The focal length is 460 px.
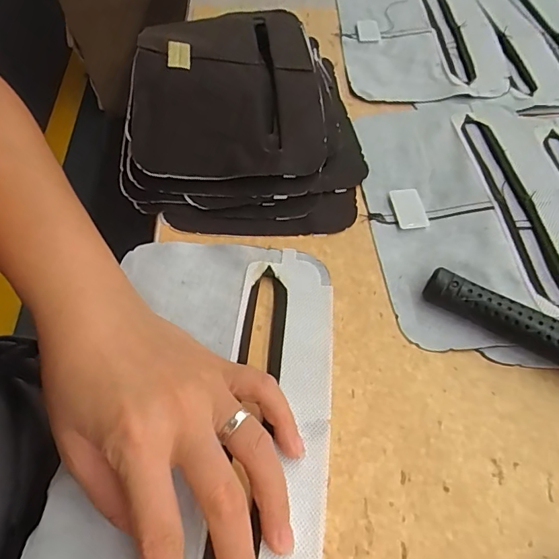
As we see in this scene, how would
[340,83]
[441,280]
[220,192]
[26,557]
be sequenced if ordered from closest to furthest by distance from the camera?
[26,557]
[441,280]
[220,192]
[340,83]

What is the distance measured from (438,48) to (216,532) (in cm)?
38.9

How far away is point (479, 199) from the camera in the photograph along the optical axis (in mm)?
297

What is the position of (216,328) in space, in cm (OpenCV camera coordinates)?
(-3.5, 2.7, 25.3)

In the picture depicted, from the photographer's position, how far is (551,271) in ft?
0.89

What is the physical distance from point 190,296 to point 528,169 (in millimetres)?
238

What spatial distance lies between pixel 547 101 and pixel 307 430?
30.9 centimetres

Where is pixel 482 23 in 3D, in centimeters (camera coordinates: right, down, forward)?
(17.7, -22.3, 39.4)

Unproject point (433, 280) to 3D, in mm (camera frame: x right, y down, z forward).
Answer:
(86, 1, 258)

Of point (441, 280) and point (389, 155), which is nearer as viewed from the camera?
point (441, 280)

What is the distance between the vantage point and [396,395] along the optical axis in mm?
238

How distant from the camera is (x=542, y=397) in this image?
23.9 cm

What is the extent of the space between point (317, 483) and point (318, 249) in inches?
5.24

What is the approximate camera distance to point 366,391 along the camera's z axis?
0.24 metres

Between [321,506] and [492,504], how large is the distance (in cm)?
7.7

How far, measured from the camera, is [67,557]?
201 millimetres

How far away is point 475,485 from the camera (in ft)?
0.71

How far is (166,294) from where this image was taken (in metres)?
0.26

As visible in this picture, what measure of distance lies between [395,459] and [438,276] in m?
0.10

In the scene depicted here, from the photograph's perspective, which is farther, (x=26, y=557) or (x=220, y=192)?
(x=220, y=192)

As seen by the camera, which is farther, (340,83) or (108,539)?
(340,83)

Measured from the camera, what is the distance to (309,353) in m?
0.25

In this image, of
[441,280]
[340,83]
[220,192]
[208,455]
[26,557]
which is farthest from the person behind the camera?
[340,83]
